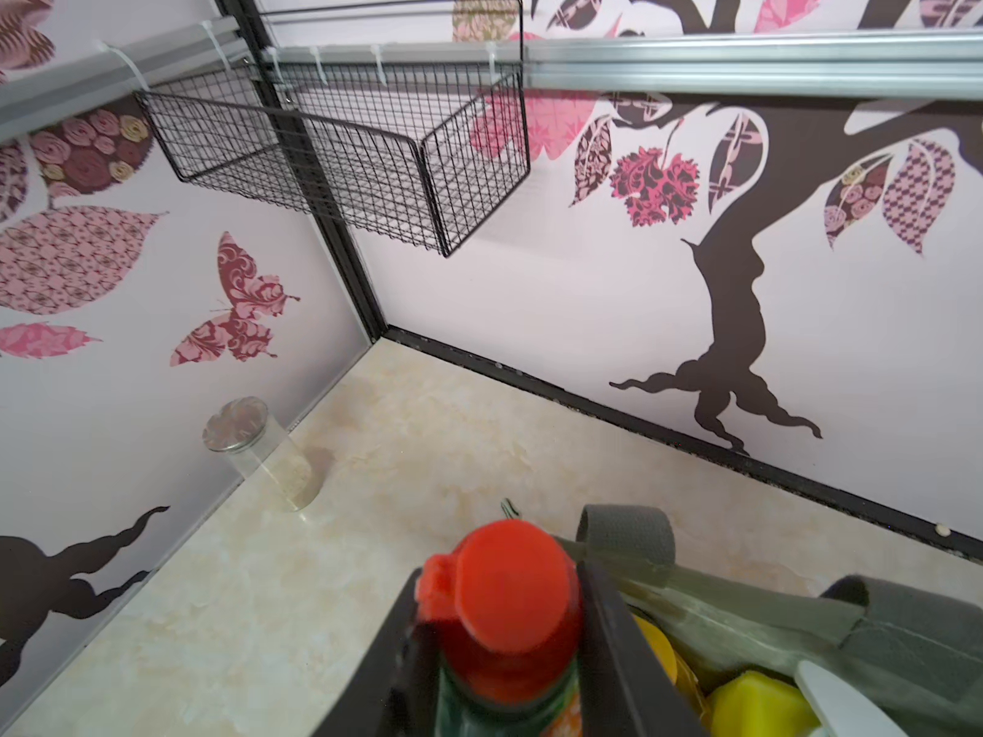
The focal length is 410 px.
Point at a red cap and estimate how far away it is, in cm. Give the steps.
Location: (497, 597)
Endpoints: (444, 654), (574, 566)
Size in pixels = √((574 - 444)² + (654 - 566)²) = 157 px
Physical size ≈ 2.8 cm
Distance = focal length · physical size / size in pixels = 410 · 2.8 / 157 = 7.3 cm
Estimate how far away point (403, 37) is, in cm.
41.5
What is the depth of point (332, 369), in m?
0.746
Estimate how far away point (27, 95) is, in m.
0.350
